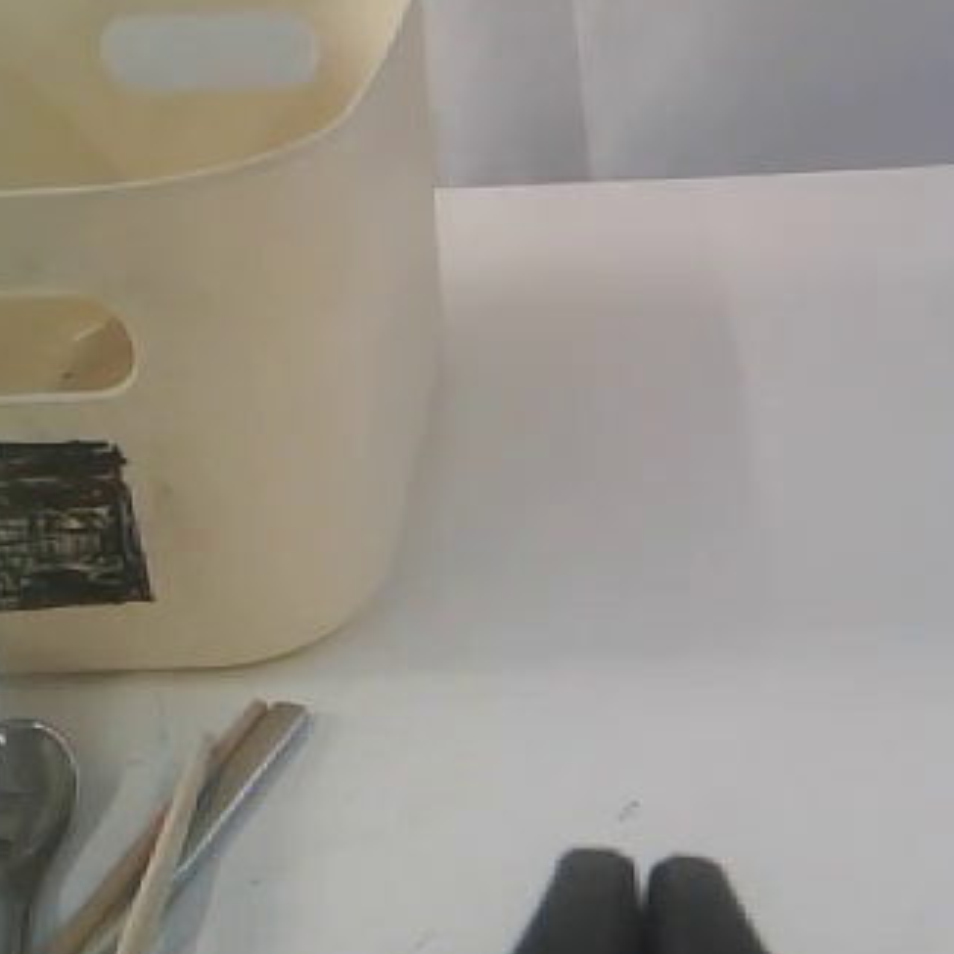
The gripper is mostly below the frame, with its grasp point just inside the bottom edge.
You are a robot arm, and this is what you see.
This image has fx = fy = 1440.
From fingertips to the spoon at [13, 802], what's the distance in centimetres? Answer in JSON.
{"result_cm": 27.4}
